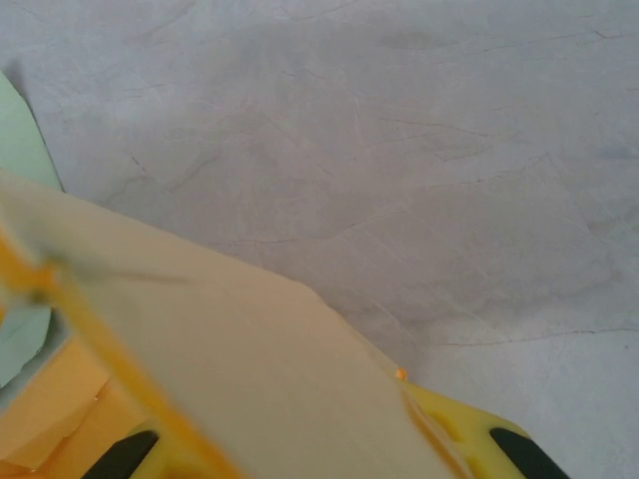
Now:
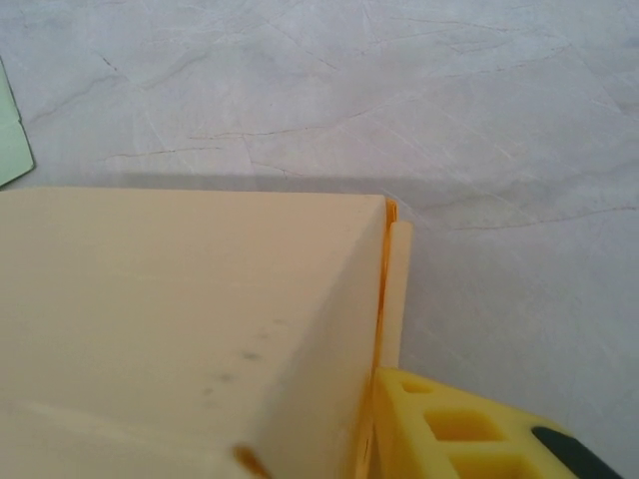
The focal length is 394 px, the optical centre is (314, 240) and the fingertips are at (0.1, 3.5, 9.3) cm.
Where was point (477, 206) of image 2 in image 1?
[455, 323]
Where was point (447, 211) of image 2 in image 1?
[429, 326]
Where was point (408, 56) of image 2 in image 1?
[396, 163]
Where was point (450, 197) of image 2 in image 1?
[432, 313]
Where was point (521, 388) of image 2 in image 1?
out of view
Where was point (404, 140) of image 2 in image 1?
[393, 253]
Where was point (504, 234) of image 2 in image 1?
[477, 351]
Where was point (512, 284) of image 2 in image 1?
[482, 399]
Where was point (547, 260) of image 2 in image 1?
[513, 378]
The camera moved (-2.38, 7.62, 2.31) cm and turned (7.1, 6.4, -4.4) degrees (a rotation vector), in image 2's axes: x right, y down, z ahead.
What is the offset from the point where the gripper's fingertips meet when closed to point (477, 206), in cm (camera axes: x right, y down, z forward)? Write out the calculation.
Same point in image 1: (455, 323)
Lens distortion: small
With the camera's turn undone = (455, 323) rotated by (-7.1, -6.4, 4.4) degrees = (403, 381)
Parallax in y = 381 - 206 = 175 px
Pixels from centre = 381 - 240 = 141 px
Depth = (focal length × move down - pixels from centre × move ahead) / parallax = (394 × 7.62 - 141 × 2.31) / 175 = (3002.28 - 325.71) / 175 = 2676.57 / 175 = 15.3 cm
Right of the camera = (x - centre x) × depth / focal length = (477 - 314) × 15.3 / 394 = 6.3 cm
Down from the camera = (y - centre y) × depth / focal length = (206 - 240) × 15.3 / 394 = -1.3 cm
From the fingertips = (right, down, depth) - fingertips = (6.3, -1.3, 15.3) - (0.1, 3.5, 9.3) = (6.2, -4.8, 6.0) cm
Between the fingers? no
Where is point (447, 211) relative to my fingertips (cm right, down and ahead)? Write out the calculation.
Same point in image 1: (429, 326)
Lens distortion: small
With the camera's turn undone = (429, 326) rotated by (-7.1, -6.4, 4.4) degrees = (377, 383)
Parallax in y = 383 - 211 = 172 px
Pixels from centre = 383 - 240 = 143 px
Depth = (focal length × move down - pixels from centre × move ahead) / parallax = (394 × 7.62 - 143 × 2.31) / 172 = (3002.28 - 330.33) / 172 = 2671.95 / 172 = 15.5 cm
Right of the camera = (x - centre x) × depth / focal length = (447 - 314) × 15.5 / 394 = 5.2 cm
Down from the camera = (y - centre y) × depth / focal length = (211 - 240) × 15.5 / 394 = -1.1 cm
From the fingertips = (right, down, depth) - fingertips = (5.2, -1.1, 15.5) - (0.1, 3.5, 9.3) = (5.1, -4.6, 6.2) cm
Between the fingers? no
